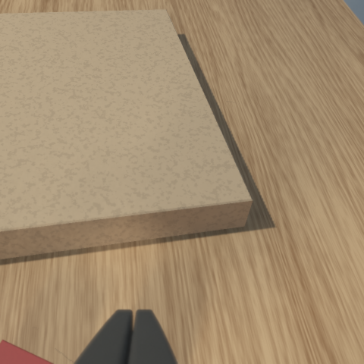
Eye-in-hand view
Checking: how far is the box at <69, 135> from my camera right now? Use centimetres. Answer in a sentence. The camera is 27.4 cm from the box at <69, 135>.
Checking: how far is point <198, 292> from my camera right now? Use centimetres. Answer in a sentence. The camera is 23.8 cm from point <198, 292>.
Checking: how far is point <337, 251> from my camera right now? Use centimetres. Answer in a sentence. The camera is 26.6 cm from point <337, 251>.
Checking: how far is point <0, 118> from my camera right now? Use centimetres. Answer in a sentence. The camera is 27.9 cm from point <0, 118>.
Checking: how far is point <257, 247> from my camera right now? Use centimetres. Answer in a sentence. The camera is 26.2 cm from point <257, 247>.
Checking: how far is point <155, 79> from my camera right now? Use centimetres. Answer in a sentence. The camera is 32.5 cm from point <155, 79>.
